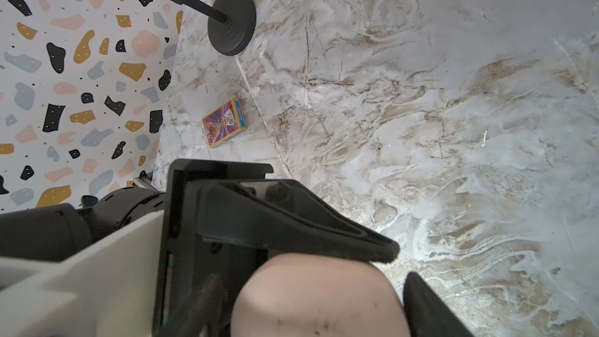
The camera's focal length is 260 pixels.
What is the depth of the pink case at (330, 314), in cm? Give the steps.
Physical size ≈ 5.5 cm
Edge pixels: (232, 314), (404, 314)
Size in the image = 404 - 232 = 172 px
Depth = focal length * physical size / size in the image = 260 * 5.5 / 172 = 8.3 cm
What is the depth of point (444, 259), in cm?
33.0
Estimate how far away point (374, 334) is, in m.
0.075
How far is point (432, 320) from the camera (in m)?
0.072
